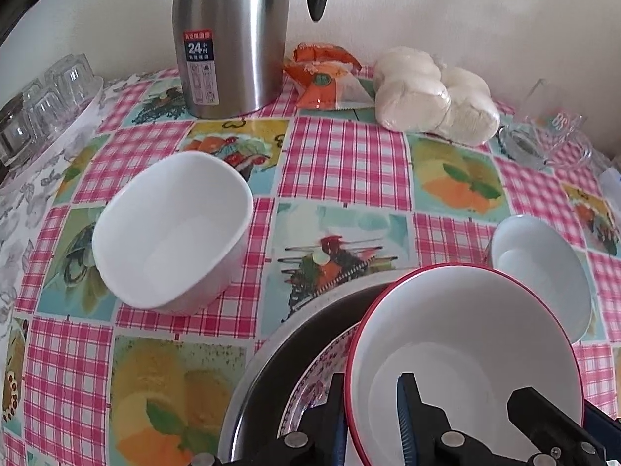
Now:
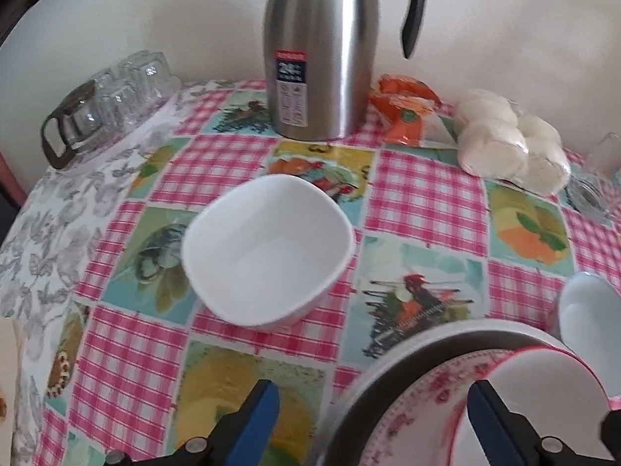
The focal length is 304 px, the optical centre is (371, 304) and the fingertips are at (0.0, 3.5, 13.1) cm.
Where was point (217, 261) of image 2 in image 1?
[128, 251]
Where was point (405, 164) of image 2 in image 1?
[321, 127]
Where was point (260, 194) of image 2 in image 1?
[163, 175]
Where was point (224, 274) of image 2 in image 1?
[136, 262]
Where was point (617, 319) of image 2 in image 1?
[564, 264]
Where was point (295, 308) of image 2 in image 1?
[195, 283]
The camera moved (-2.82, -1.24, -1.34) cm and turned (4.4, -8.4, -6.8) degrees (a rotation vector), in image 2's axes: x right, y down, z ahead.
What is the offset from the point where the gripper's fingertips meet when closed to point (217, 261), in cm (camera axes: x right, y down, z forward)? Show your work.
Same point in image 1: (128, 251)
Lens distortion: too large to triangulate
Depth ≈ 21.5 cm
Right of the camera ≈ -12.1 cm
Down from the camera ≈ -3.4 cm
From the fingertips = (right, down, depth) − fingertips = (-12.1, -3.4, 21.5) − (0.0, 3.5, 13.1) = (-12.1, -6.9, 8.4) cm
Between the fingers? no
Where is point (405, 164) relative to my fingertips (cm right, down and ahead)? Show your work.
Same point in image 1: (321, 127)
Lens distortion: too large to triangulate
Depth ≈ 31.4 cm
Right of the camera ≈ 3.9 cm
Down from the camera ≈ -15.8 cm
From the fingertips = (right, down, depth) − fingertips = (3.9, -15.8, 31.4) − (0.0, 3.5, 13.1) = (3.9, -19.3, 18.3) cm
Between the fingers? no
